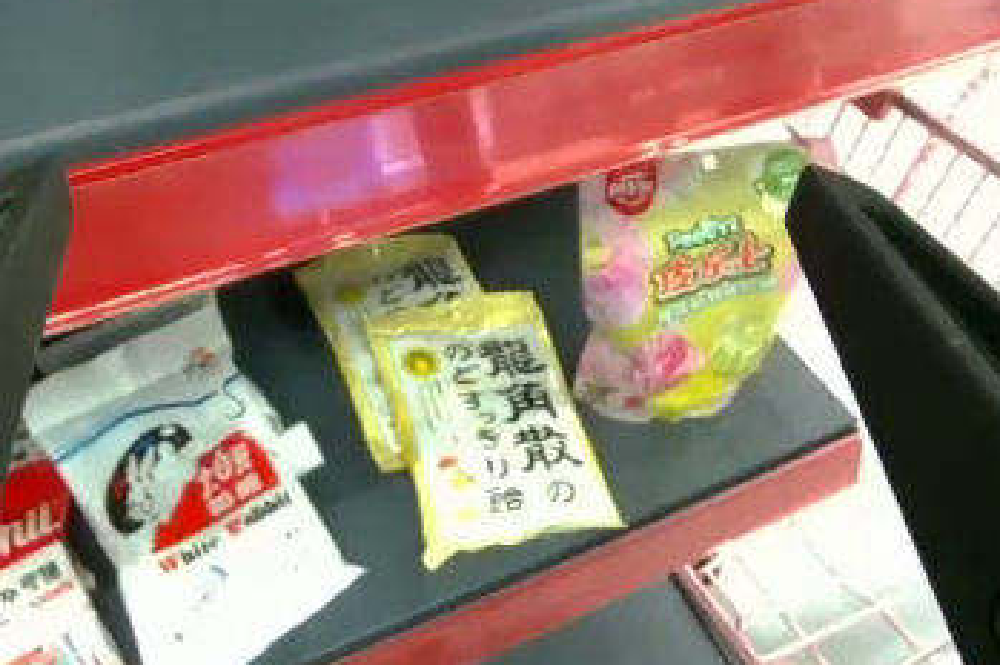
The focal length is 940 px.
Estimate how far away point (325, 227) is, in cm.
26.2
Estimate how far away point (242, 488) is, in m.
0.580
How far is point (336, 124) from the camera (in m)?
0.252
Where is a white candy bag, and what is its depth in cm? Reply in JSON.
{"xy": [167, 439], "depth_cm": 59.3}
